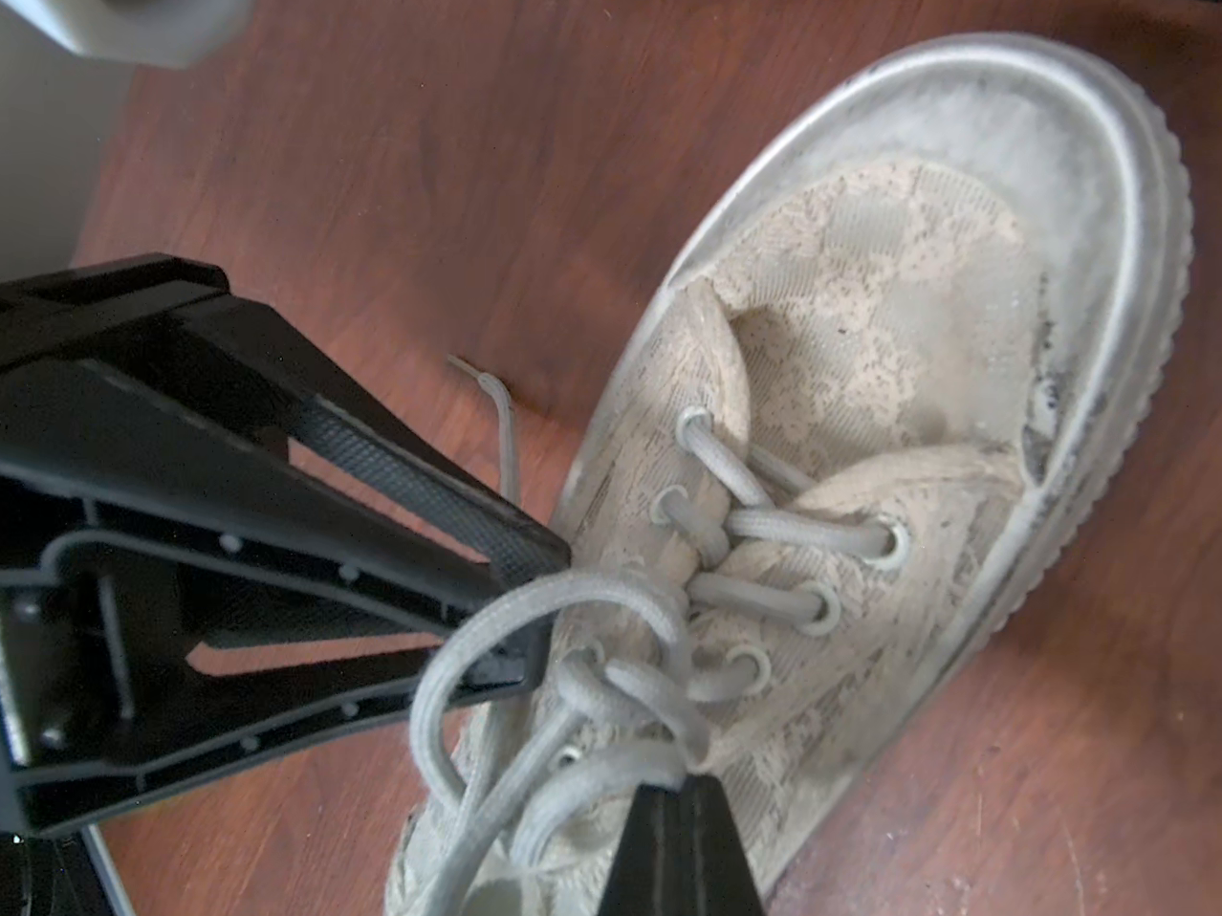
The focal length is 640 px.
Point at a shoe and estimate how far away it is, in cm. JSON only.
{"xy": [887, 378], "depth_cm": 11.8}
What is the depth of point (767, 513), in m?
0.112
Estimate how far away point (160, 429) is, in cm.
9.9
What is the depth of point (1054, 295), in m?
0.098
